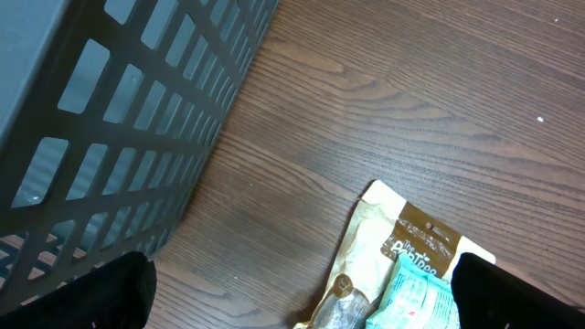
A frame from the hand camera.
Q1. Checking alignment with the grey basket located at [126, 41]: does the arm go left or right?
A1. Left, that's it.

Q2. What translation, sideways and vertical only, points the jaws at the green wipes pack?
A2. Shift it 11.7 cm right and 16.9 cm down.

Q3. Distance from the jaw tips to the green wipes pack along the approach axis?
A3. 12.1 cm forward.

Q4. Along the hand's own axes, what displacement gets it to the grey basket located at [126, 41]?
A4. Move the gripper 6.1 cm left, 6.5 cm up and 4.8 cm forward.

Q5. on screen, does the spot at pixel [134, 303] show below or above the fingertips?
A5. The spot at pixel [134, 303] appears below the fingertips in the image.

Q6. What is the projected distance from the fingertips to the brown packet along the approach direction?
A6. Around 17.8 cm to go.

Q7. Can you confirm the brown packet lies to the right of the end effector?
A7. Yes

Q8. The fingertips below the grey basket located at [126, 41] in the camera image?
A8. Yes.

